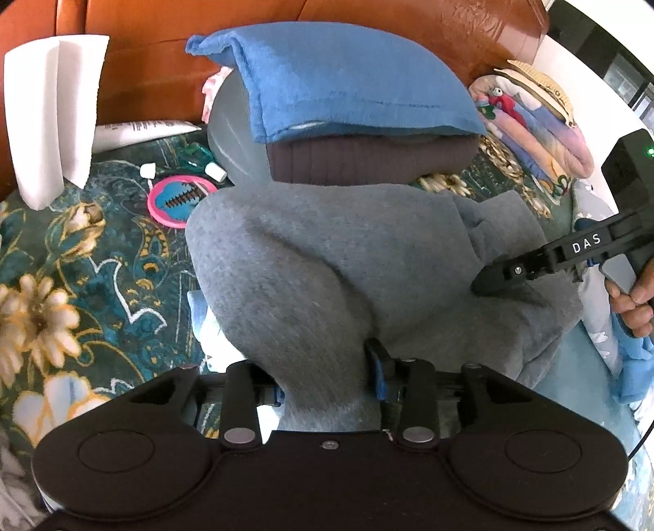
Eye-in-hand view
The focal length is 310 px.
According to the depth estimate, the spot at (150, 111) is 28.7 cm from the camera.
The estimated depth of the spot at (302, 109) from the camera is 20.7 cm.
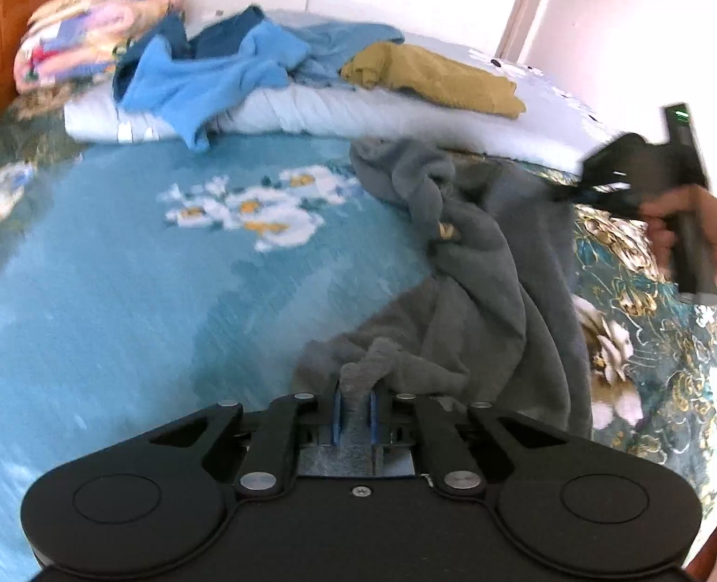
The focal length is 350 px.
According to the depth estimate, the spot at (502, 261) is 27.2 cm from the camera.
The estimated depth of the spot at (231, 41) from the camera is 48.1 cm.
